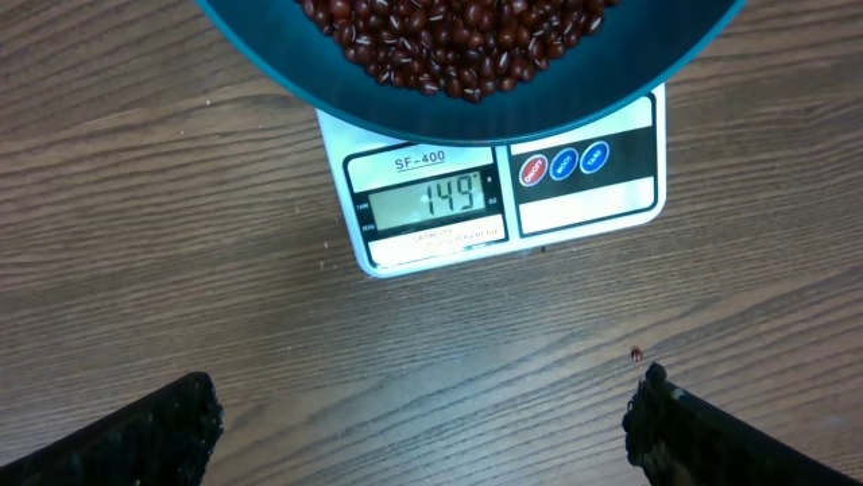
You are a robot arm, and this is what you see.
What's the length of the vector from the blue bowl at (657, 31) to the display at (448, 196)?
They're about 0.104m apart.
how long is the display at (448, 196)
Best guess, 0.052m.
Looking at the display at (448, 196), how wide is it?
That'd be about 0.016m.
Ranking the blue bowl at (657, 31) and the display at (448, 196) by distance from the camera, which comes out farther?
The display lies farther out.
